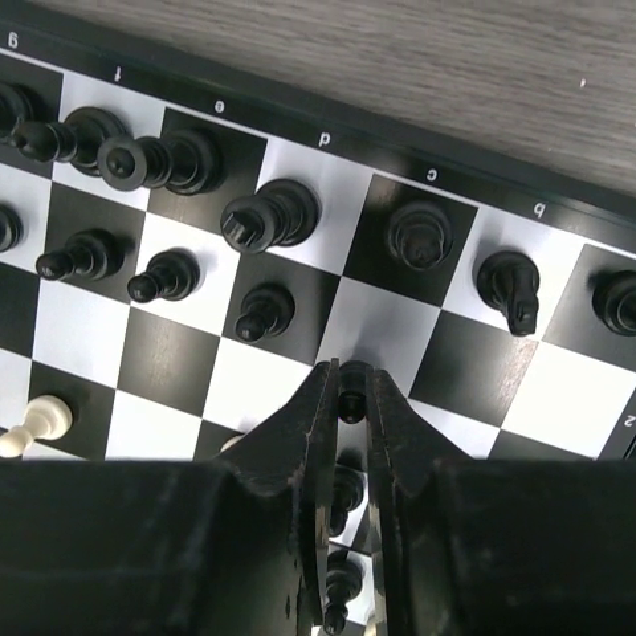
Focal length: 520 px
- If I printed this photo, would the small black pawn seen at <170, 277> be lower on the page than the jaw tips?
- No.
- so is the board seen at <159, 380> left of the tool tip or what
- Yes
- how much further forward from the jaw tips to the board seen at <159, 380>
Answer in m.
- 0.013 m forward.
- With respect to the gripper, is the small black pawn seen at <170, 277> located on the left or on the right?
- From what I can see, left.
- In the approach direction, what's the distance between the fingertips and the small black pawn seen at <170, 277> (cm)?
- The small black pawn seen at <170, 277> is 2.3 cm ahead.
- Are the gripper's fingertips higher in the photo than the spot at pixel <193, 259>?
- No.
